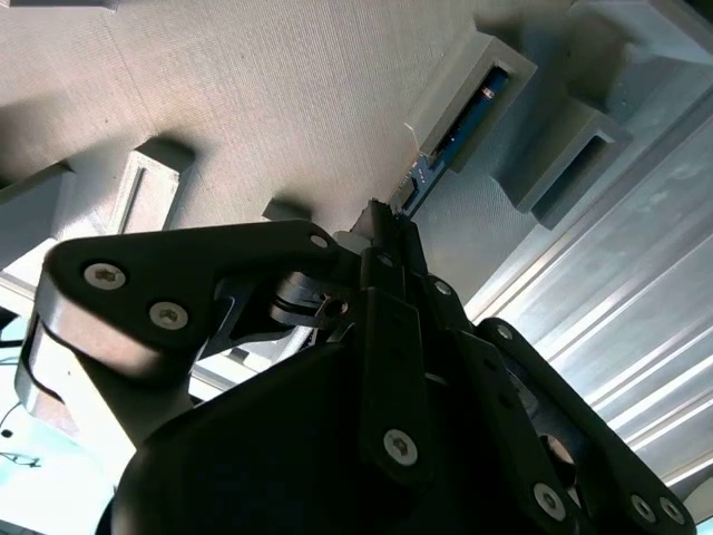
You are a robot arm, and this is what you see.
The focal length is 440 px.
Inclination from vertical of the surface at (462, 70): 3°
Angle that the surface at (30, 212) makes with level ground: 86°
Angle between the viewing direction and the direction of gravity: 33°
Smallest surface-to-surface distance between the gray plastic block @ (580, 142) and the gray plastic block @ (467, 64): 2.0 centimeters
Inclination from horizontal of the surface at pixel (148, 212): 3°
